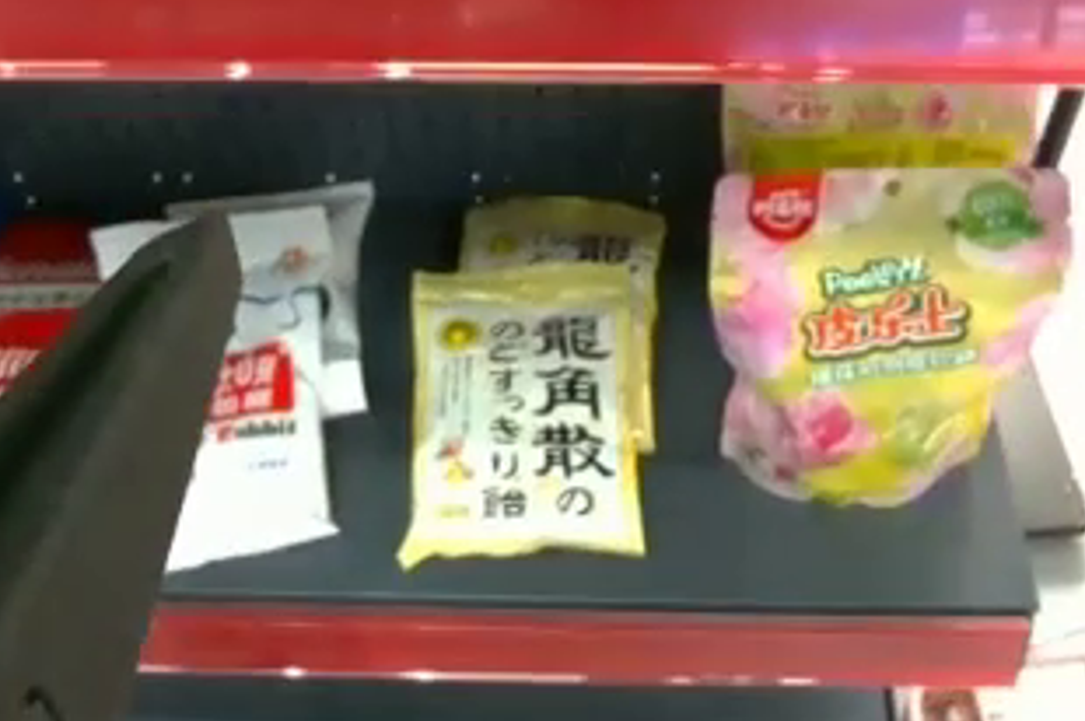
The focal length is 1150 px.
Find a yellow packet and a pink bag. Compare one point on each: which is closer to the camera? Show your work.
Yellow packet: pixel (519, 418), depth ≈ 65.3 cm
Pink bag: pixel (883, 330), depth ≈ 55.7 cm
Comparison: 55.7 < 65.3
Closer: pink bag
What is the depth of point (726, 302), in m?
0.56
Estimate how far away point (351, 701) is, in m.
0.97
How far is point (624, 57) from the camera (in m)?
0.29
